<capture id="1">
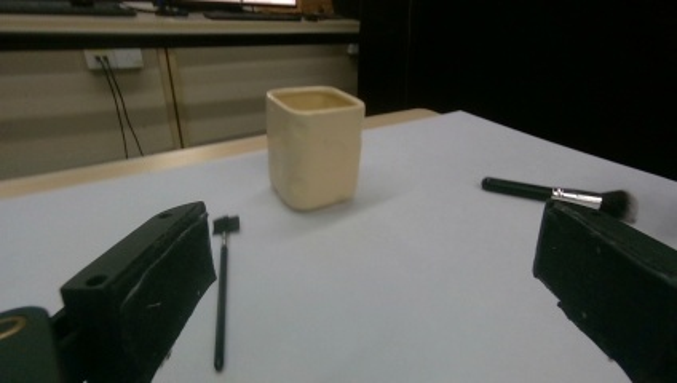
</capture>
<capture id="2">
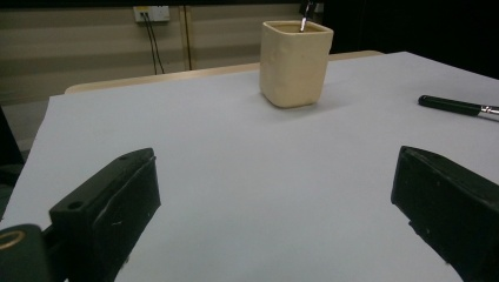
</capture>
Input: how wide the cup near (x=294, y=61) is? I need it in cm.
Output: 9.6cm wide.
